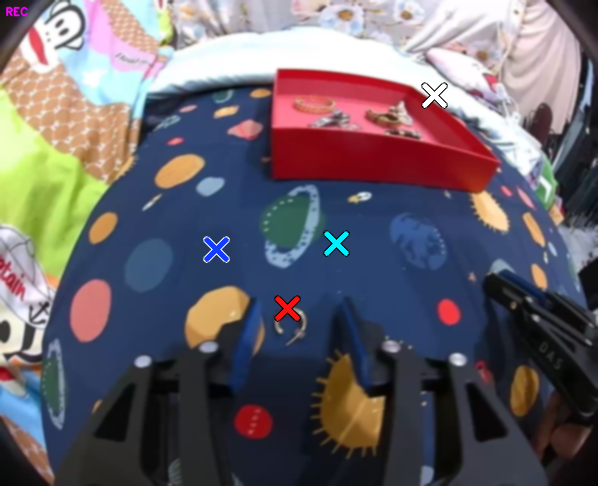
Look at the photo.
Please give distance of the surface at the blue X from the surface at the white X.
52.5 centimeters
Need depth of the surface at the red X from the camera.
12.8 centimeters
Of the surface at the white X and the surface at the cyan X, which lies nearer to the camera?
the surface at the cyan X
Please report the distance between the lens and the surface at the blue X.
14.7 centimeters
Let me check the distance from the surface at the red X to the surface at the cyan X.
5.7 centimeters
